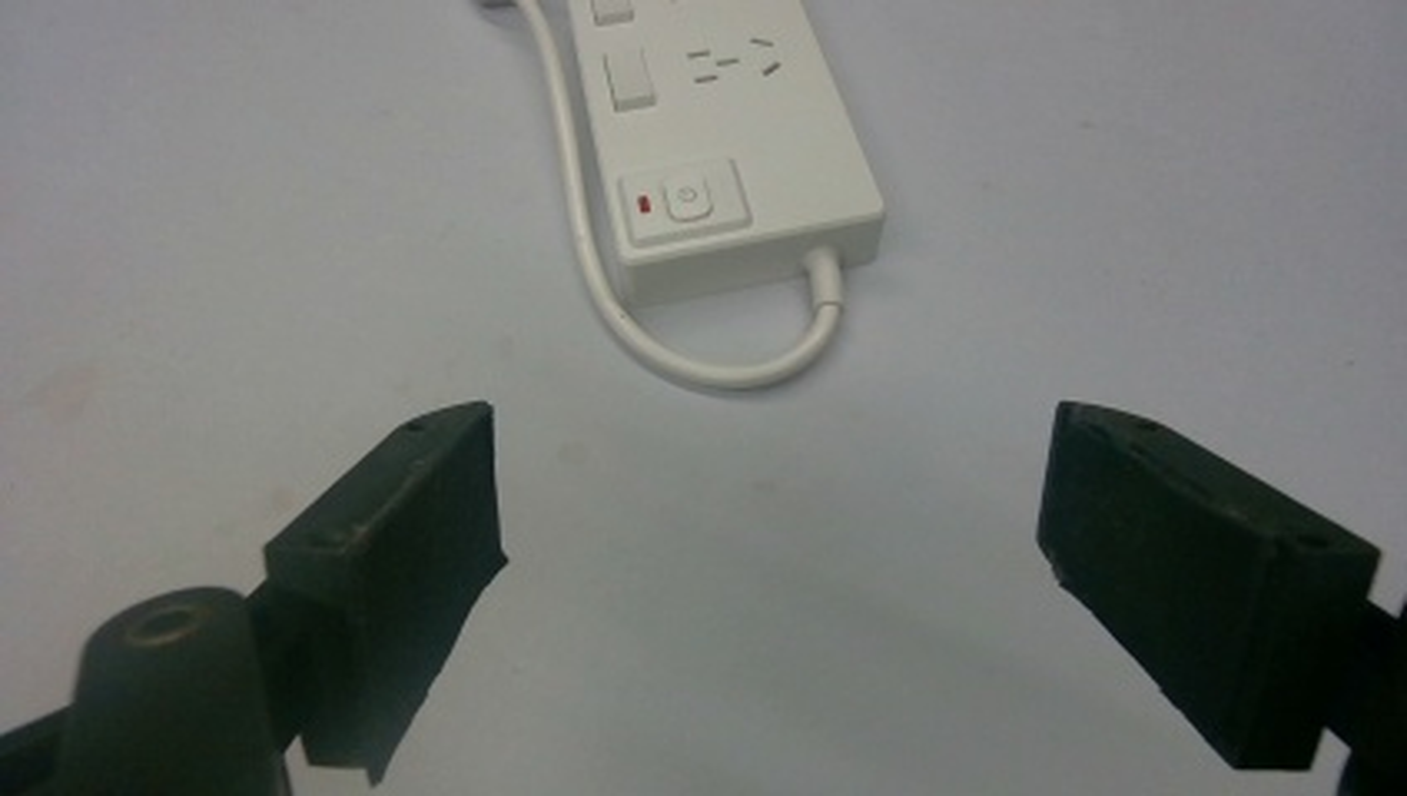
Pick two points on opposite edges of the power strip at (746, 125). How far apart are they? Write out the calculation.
Physical size ≈ 8.5 cm
Edges: (598, 155), (846, 106)
Size in pixels = √((846 − 598)² + (155 − 106)²) = 253 px
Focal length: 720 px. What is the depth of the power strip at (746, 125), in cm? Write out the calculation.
Distance from the camera = focal length × physical size ÷ size in pixels = 720 × 8.5 ÷ 253 = 24.2 cm
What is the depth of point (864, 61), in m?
0.286
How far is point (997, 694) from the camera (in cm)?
18.7
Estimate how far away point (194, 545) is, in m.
0.209
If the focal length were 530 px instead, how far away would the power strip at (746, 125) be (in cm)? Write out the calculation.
Distance from the camera = focal length × physical size ÷ size in pixels = 530 × 8.5 ÷ 253 = 17.8 cm
